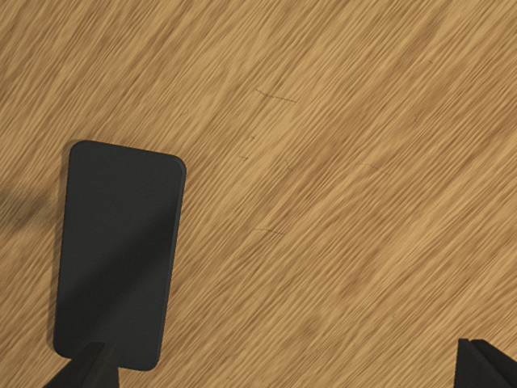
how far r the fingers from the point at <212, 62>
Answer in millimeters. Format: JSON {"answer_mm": 193}
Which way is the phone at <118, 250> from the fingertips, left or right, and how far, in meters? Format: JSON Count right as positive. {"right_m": -0.090}
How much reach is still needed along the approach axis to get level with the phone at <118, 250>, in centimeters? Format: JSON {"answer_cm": 16.4}
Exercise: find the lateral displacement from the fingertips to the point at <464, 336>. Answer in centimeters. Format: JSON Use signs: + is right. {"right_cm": 12.8}
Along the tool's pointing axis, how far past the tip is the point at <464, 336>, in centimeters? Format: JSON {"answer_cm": 16.1}
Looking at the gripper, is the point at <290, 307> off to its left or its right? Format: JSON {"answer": "right"}
